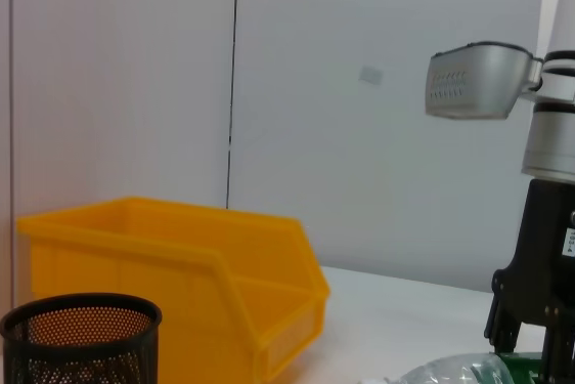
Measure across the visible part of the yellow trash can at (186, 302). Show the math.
True span ≈ 23.9 cm
Endpoints: (32, 281), (323, 321)
Span in pixels = √((323 - 32)² + (321 - 281)²) = 294 px
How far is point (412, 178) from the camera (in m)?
0.823
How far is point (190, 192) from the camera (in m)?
0.795
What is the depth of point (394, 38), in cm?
80.7
